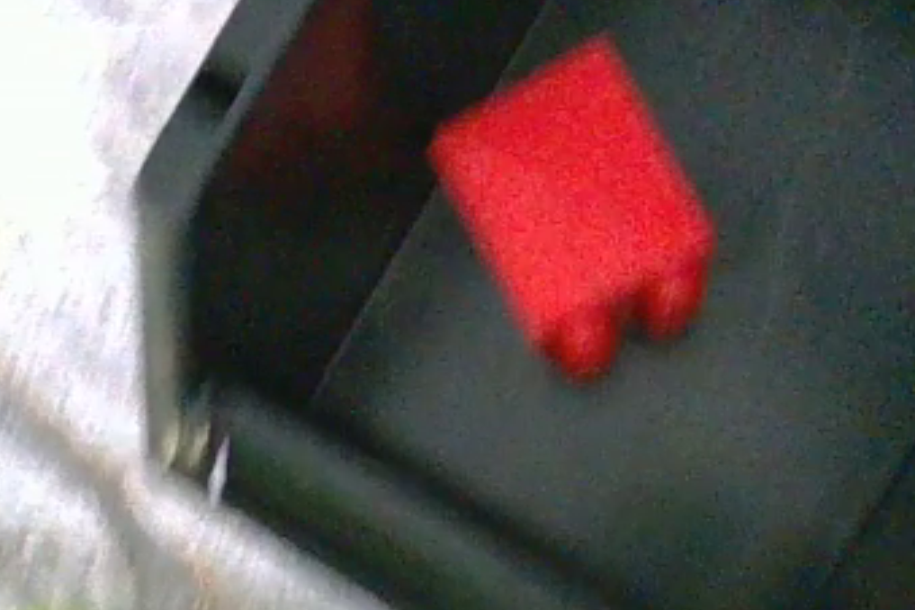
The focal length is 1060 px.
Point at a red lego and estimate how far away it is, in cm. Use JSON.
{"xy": [578, 203], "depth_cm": 16.7}
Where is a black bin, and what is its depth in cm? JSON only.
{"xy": [824, 519], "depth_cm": 18.3}
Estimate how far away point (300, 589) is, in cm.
21.1
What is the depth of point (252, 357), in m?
0.18
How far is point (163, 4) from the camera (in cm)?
22.9
